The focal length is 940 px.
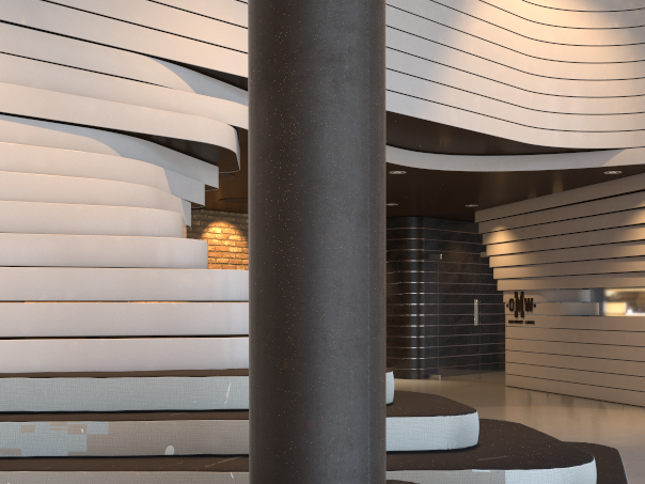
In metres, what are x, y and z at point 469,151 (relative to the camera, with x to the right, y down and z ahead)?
(1.58, -0.97, 10.16)

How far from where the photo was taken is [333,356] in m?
2.39

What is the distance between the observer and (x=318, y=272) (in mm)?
2403

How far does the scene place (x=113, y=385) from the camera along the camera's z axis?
14.6 ft

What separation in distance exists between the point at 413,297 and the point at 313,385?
13.2m

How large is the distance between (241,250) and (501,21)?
549 centimetres

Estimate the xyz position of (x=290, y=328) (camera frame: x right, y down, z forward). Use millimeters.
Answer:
(-80, 222, 2406)

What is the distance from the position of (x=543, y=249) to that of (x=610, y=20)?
3.81 m

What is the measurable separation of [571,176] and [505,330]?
3.89 m

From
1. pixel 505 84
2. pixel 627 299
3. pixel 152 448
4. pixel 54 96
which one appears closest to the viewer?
pixel 152 448

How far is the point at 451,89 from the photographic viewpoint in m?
8.72

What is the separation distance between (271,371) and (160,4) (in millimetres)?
4541

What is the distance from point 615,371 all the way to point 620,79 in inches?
146

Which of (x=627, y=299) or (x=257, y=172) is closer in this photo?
(x=257, y=172)

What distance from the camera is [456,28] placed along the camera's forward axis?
8.82m

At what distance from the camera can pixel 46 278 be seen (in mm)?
4876

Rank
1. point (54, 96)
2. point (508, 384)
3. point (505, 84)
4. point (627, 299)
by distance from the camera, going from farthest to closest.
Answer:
point (508, 384), point (627, 299), point (505, 84), point (54, 96)

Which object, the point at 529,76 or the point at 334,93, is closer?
the point at 334,93

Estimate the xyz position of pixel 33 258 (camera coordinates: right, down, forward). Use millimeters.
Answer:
(-1503, 89, 5001)

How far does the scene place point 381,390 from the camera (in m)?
2.49

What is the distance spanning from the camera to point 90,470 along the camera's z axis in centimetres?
396

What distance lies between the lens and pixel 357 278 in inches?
95.8

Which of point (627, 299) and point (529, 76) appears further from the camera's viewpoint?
point (627, 299)
